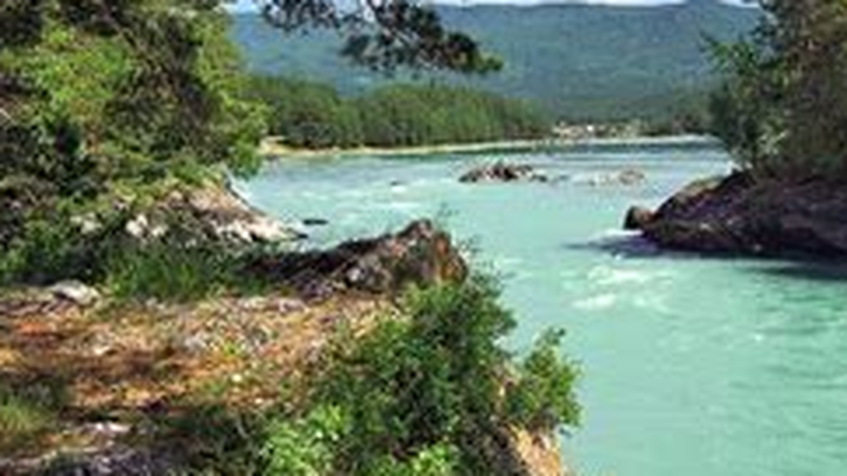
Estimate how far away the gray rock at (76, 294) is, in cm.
799.0
